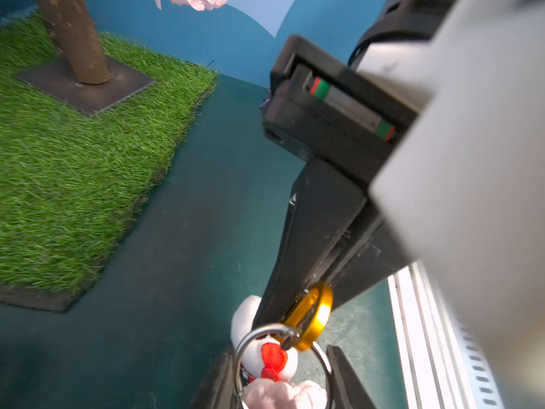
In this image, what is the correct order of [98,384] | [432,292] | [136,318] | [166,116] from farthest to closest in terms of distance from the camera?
[166,116], [432,292], [136,318], [98,384]

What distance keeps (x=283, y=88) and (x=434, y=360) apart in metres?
0.344

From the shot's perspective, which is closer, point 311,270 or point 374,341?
point 311,270

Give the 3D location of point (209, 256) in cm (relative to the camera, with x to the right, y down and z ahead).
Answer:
(-7.4, 5.9, 27.4)

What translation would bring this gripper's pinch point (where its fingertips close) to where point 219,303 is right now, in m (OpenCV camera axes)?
(-0.062, 0.045, 0.155)

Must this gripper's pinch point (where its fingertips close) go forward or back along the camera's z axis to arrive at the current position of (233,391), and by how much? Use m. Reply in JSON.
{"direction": "back", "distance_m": 0.022}

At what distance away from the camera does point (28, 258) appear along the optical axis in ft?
0.755

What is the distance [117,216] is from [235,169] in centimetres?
16.4

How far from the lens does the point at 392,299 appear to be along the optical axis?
0.294 meters

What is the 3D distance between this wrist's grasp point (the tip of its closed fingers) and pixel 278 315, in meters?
0.013

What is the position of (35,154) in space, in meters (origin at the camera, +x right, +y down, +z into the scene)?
(-0.283, -0.056, 0.295)

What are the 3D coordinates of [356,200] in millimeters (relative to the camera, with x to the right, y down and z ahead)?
(30, -1, 80)

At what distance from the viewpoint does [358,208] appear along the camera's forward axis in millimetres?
81

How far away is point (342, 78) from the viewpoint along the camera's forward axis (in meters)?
0.078

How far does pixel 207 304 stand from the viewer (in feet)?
0.798

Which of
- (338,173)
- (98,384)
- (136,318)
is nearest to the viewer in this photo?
(338,173)

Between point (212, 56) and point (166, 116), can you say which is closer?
point (166, 116)

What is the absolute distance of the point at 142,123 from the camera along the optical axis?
364 mm

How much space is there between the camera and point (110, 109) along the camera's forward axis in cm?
36.6

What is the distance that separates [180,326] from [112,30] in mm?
537

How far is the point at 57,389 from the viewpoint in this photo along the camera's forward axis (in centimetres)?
18.4

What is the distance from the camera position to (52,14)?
32.4 centimetres

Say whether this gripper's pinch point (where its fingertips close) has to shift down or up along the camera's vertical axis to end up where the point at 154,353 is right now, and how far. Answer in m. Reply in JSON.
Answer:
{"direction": "down", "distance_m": 0.072}

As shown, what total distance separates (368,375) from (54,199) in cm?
39.5

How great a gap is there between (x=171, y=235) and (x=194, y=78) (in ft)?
1.031

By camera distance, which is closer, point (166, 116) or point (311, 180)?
point (311, 180)

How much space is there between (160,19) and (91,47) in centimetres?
16.7
